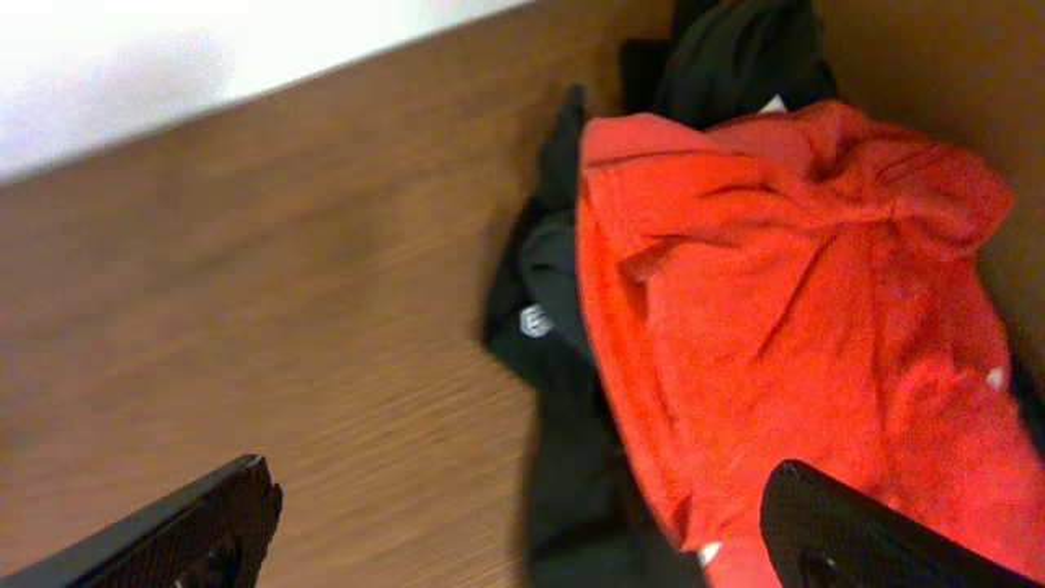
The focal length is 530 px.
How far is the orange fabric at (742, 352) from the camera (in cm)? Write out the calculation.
Physical span: about 20.9 cm
Endpoints: (597, 362), (1003, 336)
Apparent span = sqrt((1003 - 597)^2 + (362 - 336)^2) = 407 px
Distance = focal length * physical span / apparent span = 530 * 20.9 / 407 = 27.2 cm
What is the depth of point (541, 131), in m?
0.340
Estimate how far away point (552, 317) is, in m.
0.268
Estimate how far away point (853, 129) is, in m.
0.272
